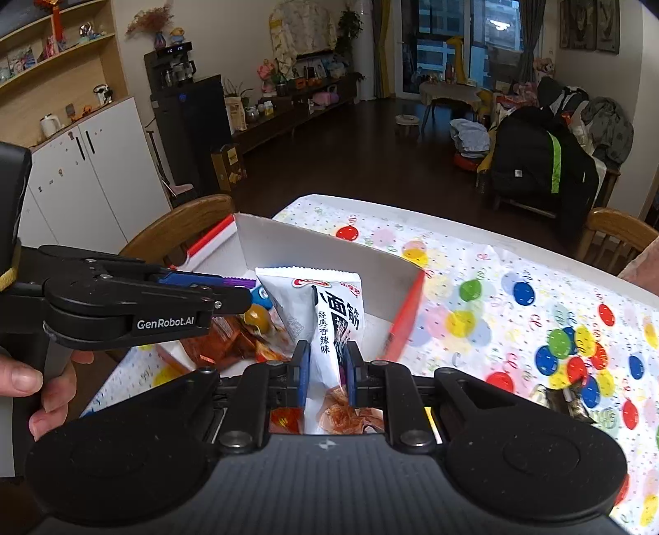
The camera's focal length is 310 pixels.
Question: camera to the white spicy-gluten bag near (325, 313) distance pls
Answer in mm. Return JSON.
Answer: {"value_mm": 143}

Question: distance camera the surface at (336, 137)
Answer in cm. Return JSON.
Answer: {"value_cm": 286.9}

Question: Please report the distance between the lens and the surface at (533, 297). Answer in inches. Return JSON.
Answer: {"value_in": 15.7}

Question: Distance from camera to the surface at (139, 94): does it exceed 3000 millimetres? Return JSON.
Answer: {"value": false}

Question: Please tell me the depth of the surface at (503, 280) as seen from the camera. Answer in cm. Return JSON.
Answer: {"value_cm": 42.7}

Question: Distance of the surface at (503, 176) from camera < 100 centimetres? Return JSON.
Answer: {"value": false}

